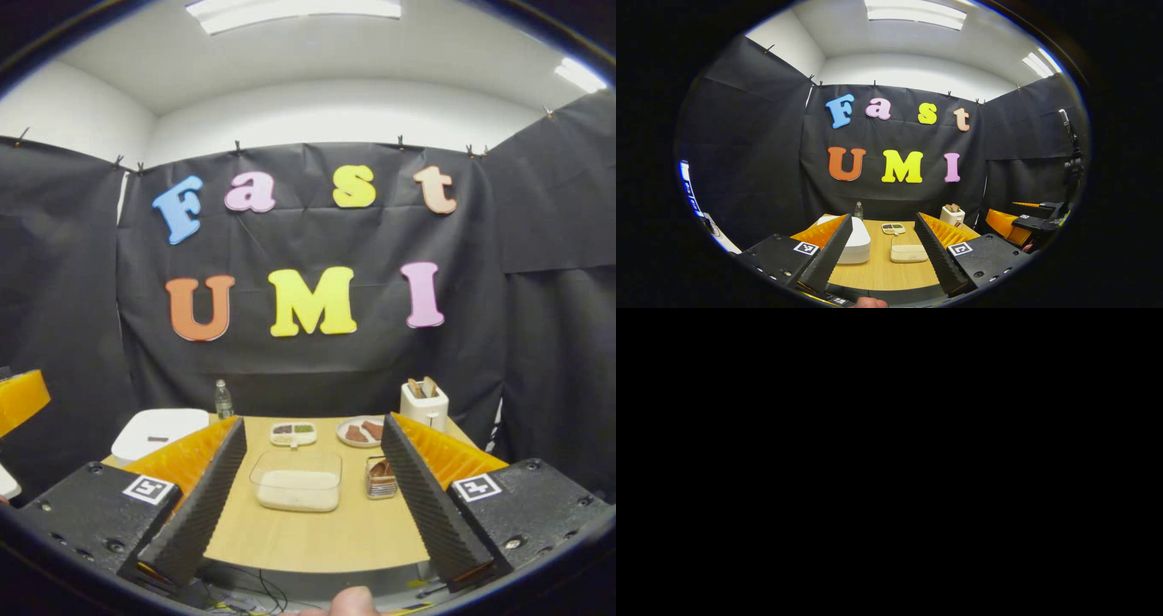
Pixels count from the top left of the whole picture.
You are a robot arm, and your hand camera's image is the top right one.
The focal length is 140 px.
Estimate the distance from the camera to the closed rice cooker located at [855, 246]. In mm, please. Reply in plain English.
In this image, the depth of the closed rice cooker located at [855, 246] is roughly 357 millimetres.
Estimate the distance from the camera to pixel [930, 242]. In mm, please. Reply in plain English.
In this image, the depth of pixel [930, 242] is roughly 90 millimetres.
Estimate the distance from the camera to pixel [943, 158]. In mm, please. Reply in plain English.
In this image, the depth of pixel [943, 158] is roughly 1089 millimetres.
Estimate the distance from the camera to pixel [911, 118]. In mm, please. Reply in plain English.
In this image, the depth of pixel [911, 118] is roughly 1127 millimetres.
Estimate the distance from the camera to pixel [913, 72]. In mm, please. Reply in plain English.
In this image, the depth of pixel [913, 72] is roughly 1285 millimetres.
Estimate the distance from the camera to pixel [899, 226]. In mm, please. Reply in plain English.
In this image, the depth of pixel [899, 226] is roughly 802 millimetres.
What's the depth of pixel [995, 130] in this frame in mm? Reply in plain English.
By my estimate, pixel [995, 130] is 1003 millimetres from the camera.
